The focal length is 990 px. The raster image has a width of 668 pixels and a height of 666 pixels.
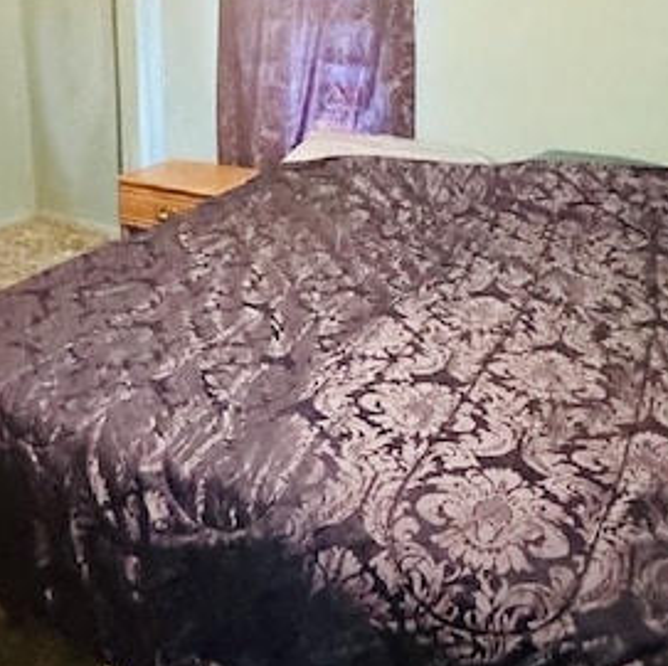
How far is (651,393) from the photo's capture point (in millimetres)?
1710

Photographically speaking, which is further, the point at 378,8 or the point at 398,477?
the point at 378,8

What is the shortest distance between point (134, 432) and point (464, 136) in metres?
2.25

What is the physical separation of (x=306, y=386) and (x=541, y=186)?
1.41 meters

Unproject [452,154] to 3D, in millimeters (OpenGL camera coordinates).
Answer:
(370, 573, -3270)

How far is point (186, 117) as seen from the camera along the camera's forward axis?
13.7ft

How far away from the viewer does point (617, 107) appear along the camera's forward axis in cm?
326

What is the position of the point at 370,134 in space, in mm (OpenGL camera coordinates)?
(123, 713, -3624)

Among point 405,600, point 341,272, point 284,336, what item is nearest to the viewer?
point 405,600

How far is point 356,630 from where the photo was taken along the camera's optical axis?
4.28ft

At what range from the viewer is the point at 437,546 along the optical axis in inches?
51.6

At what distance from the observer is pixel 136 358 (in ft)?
5.90

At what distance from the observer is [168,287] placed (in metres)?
2.15

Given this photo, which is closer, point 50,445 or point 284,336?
point 50,445

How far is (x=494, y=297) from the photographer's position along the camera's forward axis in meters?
2.16

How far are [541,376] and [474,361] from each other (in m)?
0.12

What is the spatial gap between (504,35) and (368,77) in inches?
19.6

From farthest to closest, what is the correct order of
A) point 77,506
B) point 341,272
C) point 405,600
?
point 341,272 > point 77,506 > point 405,600

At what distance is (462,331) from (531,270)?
483 mm

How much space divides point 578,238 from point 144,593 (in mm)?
1544

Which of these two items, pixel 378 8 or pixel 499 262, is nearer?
pixel 499 262

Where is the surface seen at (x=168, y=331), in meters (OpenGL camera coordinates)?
(-0.33, 0.00, -1.92)

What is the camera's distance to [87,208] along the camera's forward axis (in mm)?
4747
